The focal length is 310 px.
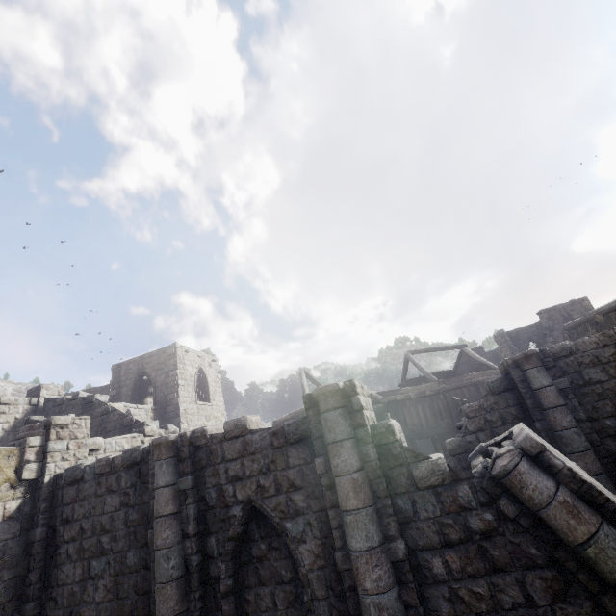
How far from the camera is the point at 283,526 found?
6.66 m

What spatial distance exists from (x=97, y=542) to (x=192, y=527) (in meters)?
3.31

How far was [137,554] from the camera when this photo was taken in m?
7.73

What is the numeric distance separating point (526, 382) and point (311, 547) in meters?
8.22

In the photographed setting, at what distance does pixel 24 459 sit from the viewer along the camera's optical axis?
9.18 m

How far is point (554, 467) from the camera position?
522 centimetres

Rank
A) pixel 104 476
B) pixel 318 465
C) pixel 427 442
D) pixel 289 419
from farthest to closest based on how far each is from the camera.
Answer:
pixel 427 442 → pixel 289 419 → pixel 104 476 → pixel 318 465

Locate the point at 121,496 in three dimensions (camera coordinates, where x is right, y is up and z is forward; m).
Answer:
(-5.09, -5.15, 8.42)

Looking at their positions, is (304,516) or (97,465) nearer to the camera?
(304,516)

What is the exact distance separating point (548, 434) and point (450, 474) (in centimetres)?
565

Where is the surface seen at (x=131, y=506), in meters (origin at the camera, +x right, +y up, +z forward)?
(-4.71, -5.30, 8.21)

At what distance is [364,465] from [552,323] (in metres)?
28.3

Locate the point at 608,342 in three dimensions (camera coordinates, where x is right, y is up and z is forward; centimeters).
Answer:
(941, -107, 963)

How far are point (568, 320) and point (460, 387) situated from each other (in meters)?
13.6

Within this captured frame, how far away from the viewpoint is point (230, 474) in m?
7.50

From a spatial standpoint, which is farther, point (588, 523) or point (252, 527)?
point (252, 527)

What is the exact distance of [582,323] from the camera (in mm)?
16734

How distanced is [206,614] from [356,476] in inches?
184

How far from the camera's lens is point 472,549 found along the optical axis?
17.9 feet

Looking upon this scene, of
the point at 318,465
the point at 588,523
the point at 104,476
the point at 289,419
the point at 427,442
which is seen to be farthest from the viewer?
the point at 427,442

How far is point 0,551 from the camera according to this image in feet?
26.8

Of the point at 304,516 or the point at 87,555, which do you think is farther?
the point at 87,555

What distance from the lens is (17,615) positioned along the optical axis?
767 centimetres
